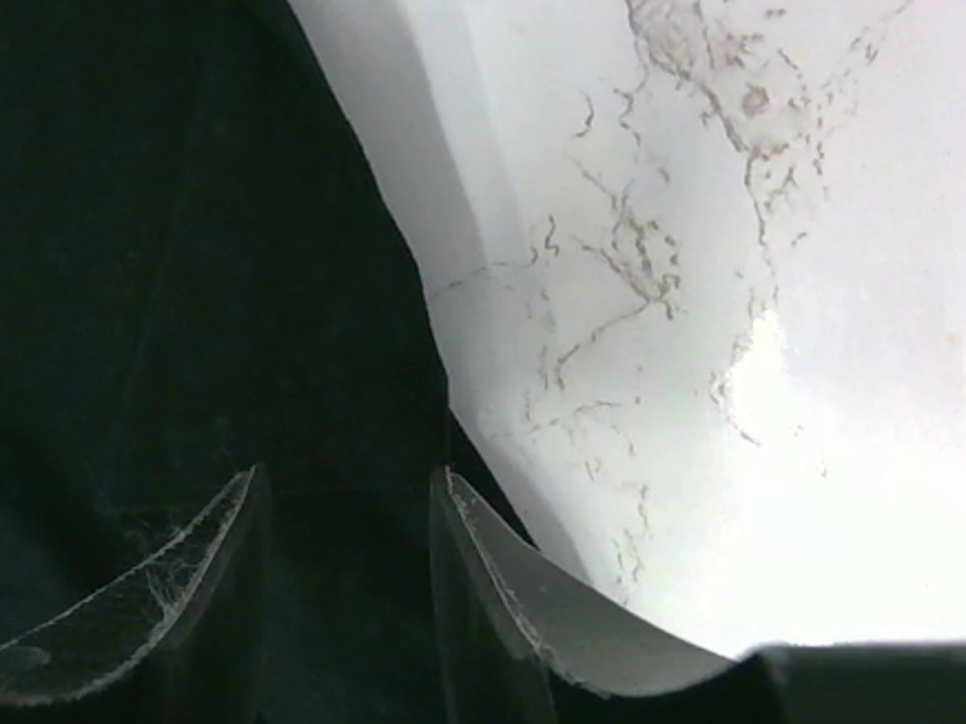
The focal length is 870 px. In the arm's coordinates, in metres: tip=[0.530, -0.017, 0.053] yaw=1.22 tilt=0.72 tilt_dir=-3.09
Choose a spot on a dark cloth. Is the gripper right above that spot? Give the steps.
Dark cloth: pixel (69, 262)
Going straight down, the gripper lands at: (393, 450)
Offset right in the image ≈ -0.079 m
Offset up in the image ≈ 0.036 m
Image right, in the arm's axes = (cos(yaw), sin(yaw)) = (cos(1.22), sin(1.22)) = (0.344, 0.939)
Image up, in the arm's axes = (-sin(yaw), cos(yaw)) = (-0.939, 0.344)
Move = offset right · image right + offset up · image up = -0.079 · (0.344, 0.939) + 0.036 · (-0.939, 0.344) = (-0.061, -0.062) m
New position = tip + move = (0.530, -0.017) + (-0.061, -0.062) = (0.469, -0.079) m
Length of the move = √((-0.061)² + (-0.062)²) = 0.087 m
Lined up (within 0.02 m)? 0.087 ≥ 0.02, so no
